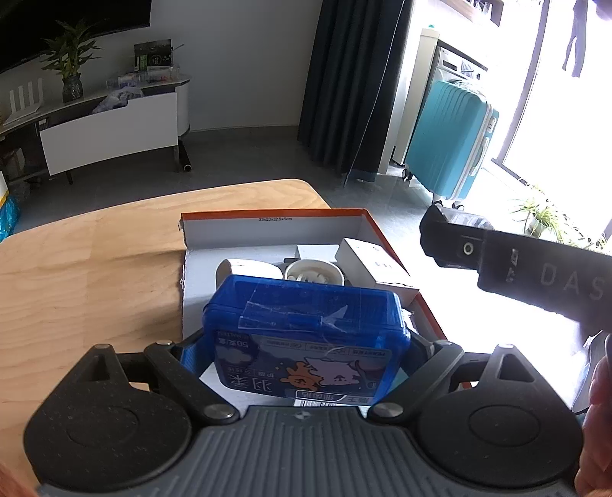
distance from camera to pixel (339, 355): 107 mm
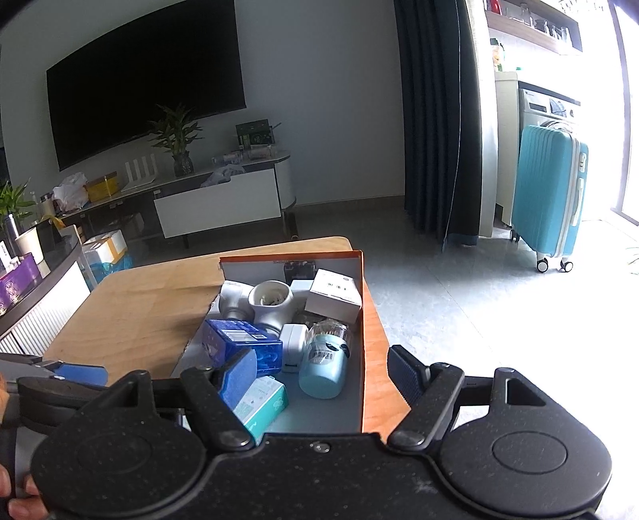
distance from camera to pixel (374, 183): 1740 mm
